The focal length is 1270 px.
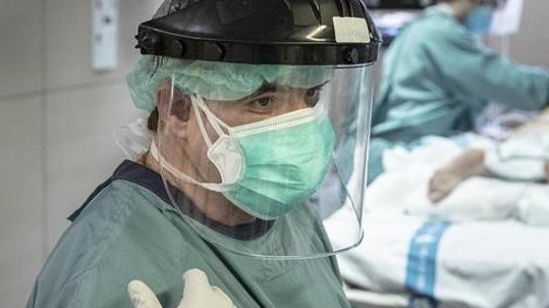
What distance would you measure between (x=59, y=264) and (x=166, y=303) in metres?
0.15

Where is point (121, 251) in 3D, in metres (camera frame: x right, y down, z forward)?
(-0.19, 0.12, 1.58)

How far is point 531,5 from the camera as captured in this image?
6.16 meters

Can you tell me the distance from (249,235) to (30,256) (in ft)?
8.56

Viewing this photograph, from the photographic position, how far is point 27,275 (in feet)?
13.7

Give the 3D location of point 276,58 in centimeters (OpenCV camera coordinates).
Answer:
(0, -12, 156)

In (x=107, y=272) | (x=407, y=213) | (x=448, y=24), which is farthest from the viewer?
(x=448, y=24)

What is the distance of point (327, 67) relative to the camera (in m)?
1.63

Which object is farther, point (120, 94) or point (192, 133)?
point (120, 94)

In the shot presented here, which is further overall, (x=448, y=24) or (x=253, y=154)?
(x=448, y=24)

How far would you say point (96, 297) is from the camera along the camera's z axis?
1.53 meters

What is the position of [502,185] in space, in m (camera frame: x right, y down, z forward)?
(0.70, 0.10, 3.85)

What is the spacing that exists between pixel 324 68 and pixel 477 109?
3.23m

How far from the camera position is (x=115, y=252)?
1.57 meters

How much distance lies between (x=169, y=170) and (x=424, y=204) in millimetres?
2236

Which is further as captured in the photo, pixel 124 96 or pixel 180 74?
pixel 124 96

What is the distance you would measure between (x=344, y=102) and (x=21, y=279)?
8.51 ft

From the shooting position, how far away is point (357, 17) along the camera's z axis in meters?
1.65

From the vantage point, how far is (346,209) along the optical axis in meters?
1.89

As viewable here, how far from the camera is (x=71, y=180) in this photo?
4.35 meters

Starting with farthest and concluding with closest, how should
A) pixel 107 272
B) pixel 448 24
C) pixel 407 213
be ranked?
pixel 448 24 > pixel 407 213 > pixel 107 272

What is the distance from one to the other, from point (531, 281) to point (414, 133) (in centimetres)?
132

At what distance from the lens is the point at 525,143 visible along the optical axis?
4.10 meters
